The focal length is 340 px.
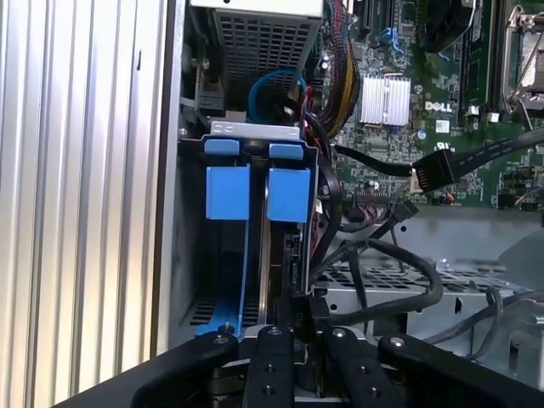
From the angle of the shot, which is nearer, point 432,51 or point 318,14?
point 318,14

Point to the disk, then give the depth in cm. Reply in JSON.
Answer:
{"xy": [277, 255], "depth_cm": 17.4}

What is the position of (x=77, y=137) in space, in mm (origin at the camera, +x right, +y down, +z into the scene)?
(-181, -66, 310)

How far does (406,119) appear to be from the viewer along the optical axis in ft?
0.987

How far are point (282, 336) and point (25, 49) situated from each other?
1.164 ft

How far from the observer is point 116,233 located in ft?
1.032

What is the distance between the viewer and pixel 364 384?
0.080 m

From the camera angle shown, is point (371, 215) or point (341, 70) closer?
point (341, 70)

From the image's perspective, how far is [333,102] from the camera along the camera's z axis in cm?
23.8

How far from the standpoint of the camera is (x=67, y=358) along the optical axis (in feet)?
1.026

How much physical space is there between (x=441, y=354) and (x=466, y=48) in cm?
31.1

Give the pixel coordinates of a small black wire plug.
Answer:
[298, 303]

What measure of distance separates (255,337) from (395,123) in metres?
0.250

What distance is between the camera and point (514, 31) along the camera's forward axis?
1.026 ft

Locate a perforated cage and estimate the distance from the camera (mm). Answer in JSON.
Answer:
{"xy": [264, 38], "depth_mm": 178}

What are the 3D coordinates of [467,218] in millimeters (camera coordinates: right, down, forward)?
(191, 10, 327)

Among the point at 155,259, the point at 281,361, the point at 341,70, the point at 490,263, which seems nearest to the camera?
the point at 281,361

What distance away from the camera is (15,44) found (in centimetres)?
30.4

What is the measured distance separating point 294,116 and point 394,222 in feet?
0.433

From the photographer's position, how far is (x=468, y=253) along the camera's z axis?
329 millimetres
